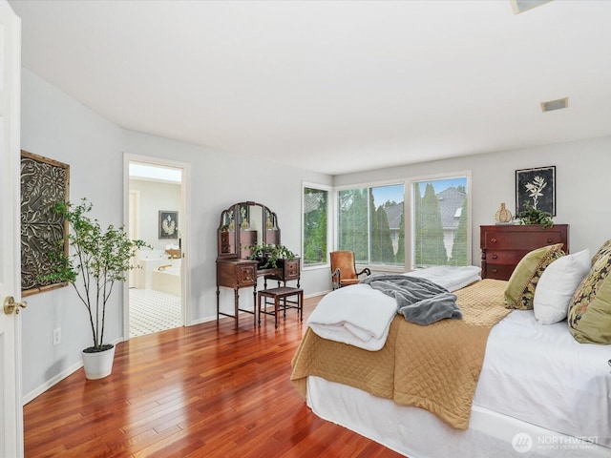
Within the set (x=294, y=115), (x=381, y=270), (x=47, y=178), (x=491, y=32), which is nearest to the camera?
(x=491, y=32)

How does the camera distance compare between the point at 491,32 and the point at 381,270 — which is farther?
the point at 381,270

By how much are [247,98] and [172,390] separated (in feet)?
8.16

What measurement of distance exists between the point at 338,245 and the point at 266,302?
8.09ft

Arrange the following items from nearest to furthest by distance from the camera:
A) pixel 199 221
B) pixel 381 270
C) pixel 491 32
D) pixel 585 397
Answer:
pixel 585 397 → pixel 491 32 → pixel 199 221 → pixel 381 270

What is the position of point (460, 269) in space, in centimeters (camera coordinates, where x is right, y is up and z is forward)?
(166, -44, 364)

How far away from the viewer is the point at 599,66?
2.39 m

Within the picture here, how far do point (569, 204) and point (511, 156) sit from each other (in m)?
0.96

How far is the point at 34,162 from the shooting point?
257 centimetres

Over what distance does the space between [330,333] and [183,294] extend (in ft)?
9.35

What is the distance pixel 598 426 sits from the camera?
1.41m

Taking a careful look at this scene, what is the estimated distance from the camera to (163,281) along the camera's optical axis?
697 centimetres

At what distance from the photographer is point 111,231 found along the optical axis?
3062mm

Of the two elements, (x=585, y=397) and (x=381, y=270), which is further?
(x=381, y=270)

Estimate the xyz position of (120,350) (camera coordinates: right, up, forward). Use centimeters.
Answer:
(-193, -127, 354)

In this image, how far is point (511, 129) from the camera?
3.84m

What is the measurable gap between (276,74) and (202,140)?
2.11 meters

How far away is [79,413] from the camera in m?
2.33

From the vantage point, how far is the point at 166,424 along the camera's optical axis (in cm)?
219

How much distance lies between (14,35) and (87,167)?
204 centimetres

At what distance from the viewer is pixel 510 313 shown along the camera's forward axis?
2.12 metres

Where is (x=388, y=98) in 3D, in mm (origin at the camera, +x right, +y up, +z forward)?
(726, 1146, 2984)

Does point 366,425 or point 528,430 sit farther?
point 366,425
